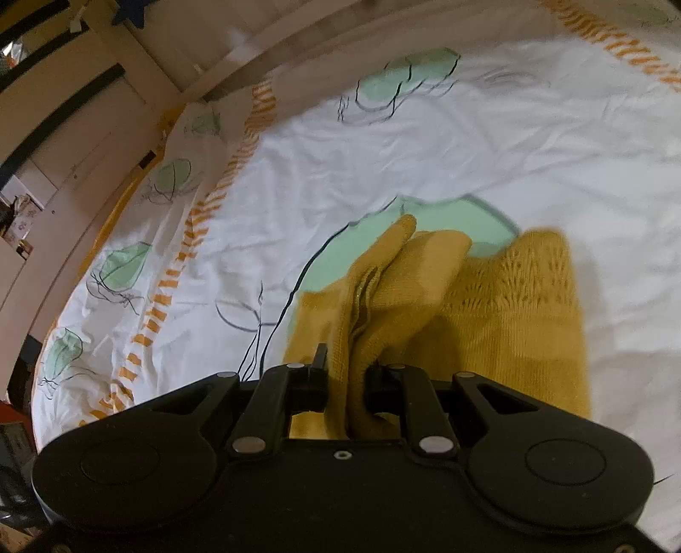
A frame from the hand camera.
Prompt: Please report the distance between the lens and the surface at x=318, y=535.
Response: About 3.5cm

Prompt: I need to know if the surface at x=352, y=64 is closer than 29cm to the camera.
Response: No

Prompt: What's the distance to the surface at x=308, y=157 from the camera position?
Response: About 47.2cm

